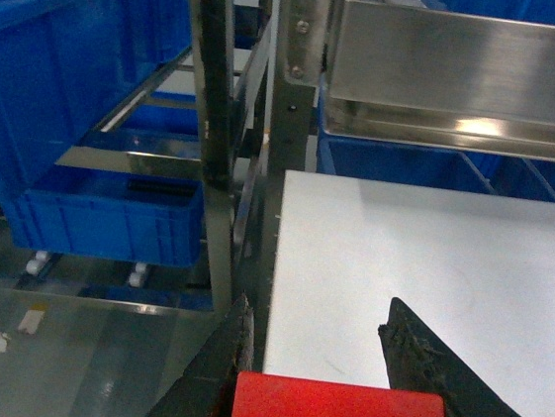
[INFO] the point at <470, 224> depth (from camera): 0.389m
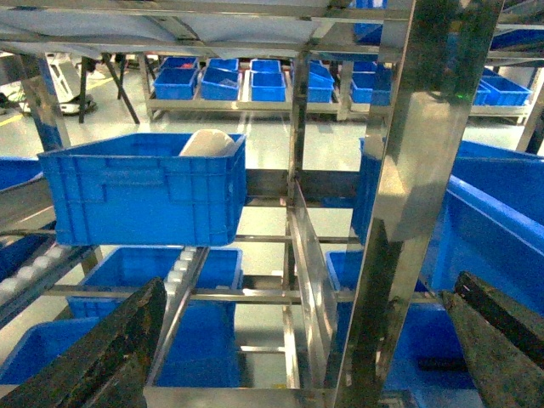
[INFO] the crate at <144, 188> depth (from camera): 0.574m
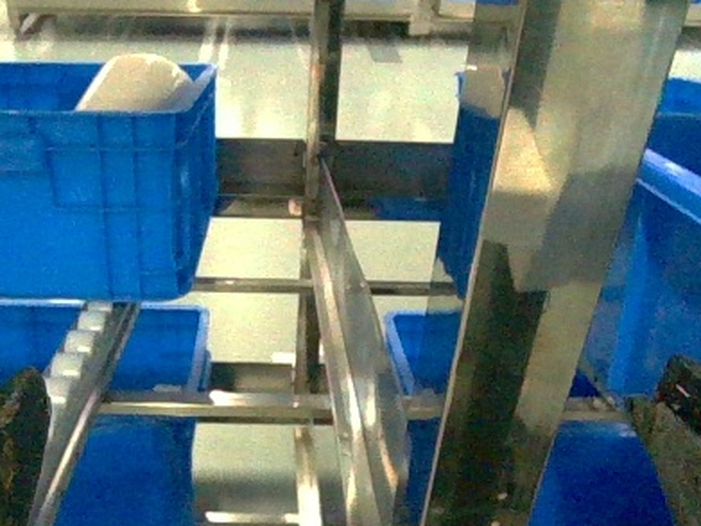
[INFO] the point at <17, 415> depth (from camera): 0.085m
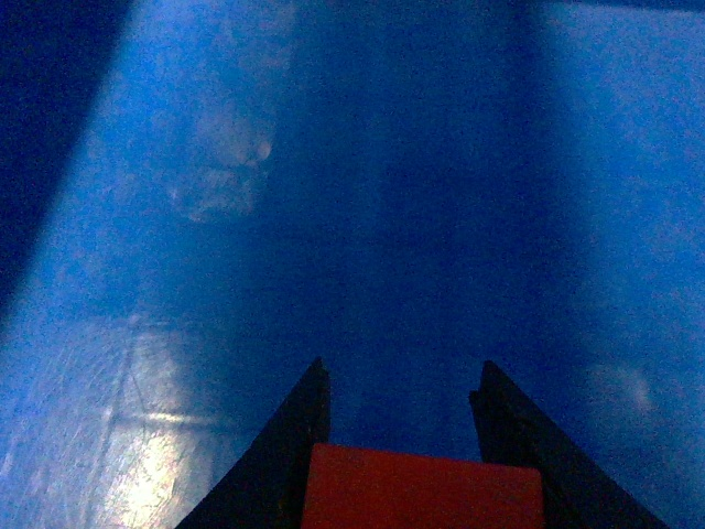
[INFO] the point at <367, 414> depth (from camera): 0.132m
